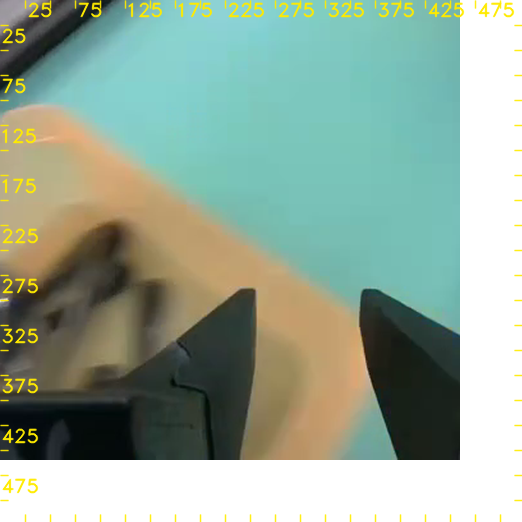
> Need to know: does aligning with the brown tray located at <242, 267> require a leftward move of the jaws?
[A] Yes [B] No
[A] Yes
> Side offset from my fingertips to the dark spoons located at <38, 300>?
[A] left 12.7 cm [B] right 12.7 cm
[A] left 12.7 cm
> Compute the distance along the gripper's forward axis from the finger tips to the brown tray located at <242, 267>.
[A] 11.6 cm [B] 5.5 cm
[A] 11.6 cm
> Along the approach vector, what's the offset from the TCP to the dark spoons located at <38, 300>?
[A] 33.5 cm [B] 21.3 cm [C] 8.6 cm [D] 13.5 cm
[C] 8.6 cm
